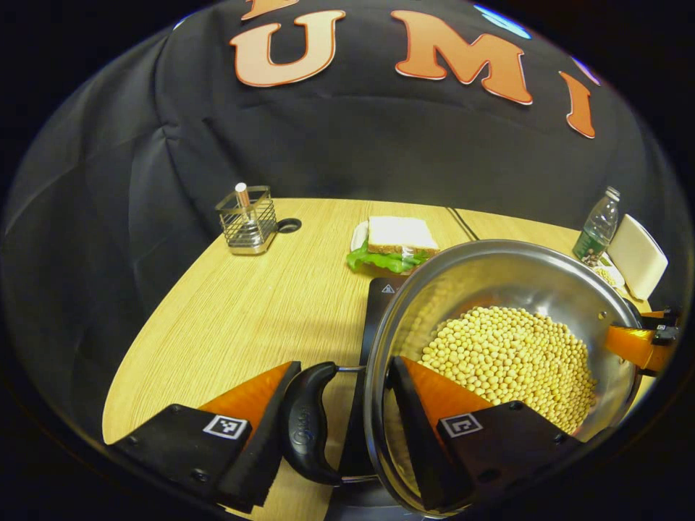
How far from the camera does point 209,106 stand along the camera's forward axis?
0.419 meters

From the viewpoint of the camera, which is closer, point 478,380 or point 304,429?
point 304,429

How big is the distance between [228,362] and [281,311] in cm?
10.8

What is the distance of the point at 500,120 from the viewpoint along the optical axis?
0.368m

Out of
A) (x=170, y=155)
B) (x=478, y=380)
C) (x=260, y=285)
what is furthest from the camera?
(x=170, y=155)

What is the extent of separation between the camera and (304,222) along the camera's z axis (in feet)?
1.667

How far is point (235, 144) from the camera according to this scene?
0.526 m

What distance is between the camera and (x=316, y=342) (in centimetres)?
25.9

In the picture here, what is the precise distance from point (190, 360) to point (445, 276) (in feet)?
1.007

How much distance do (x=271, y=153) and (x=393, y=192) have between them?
0.361 metres

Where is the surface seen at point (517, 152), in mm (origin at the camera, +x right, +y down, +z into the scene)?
(447, -319, 414)

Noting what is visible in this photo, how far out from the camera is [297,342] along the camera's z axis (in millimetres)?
258

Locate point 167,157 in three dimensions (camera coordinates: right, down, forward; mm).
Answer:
(-494, -328, 430)

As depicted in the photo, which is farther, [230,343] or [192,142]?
[192,142]

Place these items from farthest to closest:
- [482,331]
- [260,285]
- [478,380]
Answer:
[260,285], [482,331], [478,380]

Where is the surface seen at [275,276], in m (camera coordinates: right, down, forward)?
(-0.116, 0.030, 0.359)

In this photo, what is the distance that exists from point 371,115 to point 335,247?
0.370 meters

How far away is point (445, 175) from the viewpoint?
20.95 inches

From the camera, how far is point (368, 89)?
388 millimetres

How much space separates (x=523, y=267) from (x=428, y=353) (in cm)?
12.7

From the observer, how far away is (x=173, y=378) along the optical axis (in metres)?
0.190

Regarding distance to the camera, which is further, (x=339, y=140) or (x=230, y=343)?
(x=339, y=140)

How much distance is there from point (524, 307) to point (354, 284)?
0.779 feet
